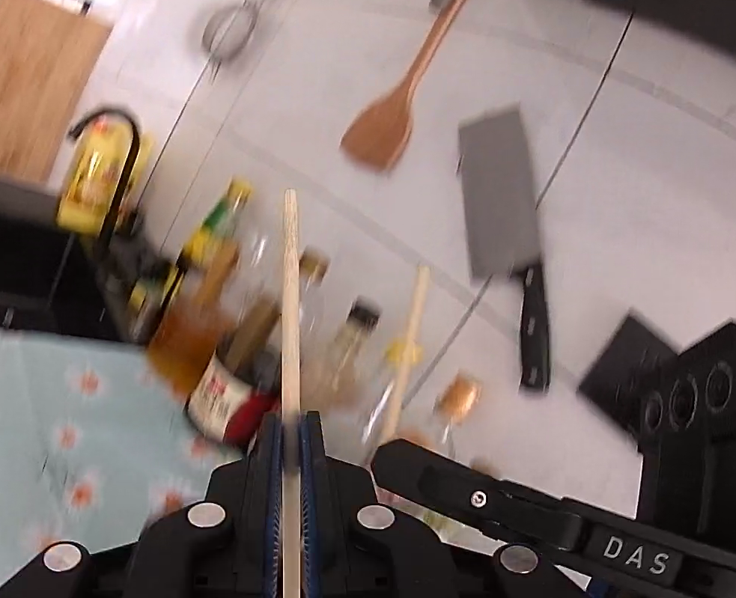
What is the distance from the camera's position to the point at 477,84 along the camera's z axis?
0.500 m

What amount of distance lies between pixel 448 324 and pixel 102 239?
69.3cm

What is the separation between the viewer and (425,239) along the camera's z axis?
0.515 m

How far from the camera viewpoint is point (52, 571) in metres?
0.052

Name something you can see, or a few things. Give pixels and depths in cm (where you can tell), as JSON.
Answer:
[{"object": "wooden chopstick", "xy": [289, 334]}, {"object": "cleaver", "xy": [502, 206], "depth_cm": 45.3}, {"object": "wooden spatula", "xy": [384, 126], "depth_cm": 55.9}]

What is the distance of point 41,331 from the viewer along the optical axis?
0.751 metres

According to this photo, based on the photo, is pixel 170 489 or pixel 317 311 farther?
pixel 317 311

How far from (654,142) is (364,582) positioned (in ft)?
1.527

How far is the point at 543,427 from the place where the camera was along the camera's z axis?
407mm

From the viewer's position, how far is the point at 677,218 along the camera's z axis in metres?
0.357

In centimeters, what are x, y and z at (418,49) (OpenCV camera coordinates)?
(7.8, -33.3, 55.7)

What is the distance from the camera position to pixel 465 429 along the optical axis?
1.476 ft

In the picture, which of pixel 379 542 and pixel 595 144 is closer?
pixel 379 542

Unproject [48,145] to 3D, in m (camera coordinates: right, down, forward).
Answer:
(-0.624, -0.318, 0.725)

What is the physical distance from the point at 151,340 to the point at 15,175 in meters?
0.502

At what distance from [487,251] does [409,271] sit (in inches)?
3.88

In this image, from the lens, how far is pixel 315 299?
52.5cm

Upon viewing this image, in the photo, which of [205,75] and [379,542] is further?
[205,75]
